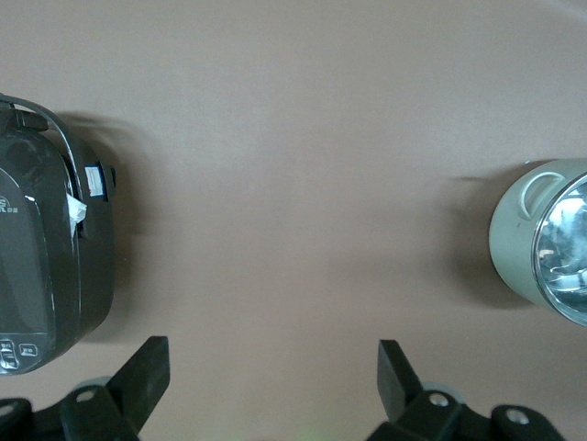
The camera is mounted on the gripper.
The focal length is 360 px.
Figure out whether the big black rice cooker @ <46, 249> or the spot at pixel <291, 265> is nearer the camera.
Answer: The big black rice cooker @ <46, 249>, I think.
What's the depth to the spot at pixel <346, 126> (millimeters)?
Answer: About 600 mm from the camera.
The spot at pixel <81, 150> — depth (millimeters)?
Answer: The depth is 510 mm.
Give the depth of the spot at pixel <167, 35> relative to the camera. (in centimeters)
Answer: Estimated at 58.2 cm.
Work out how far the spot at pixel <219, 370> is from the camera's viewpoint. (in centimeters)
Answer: Estimated at 67.5 cm.
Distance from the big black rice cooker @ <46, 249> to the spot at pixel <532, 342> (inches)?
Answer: About 31.6 in apart.
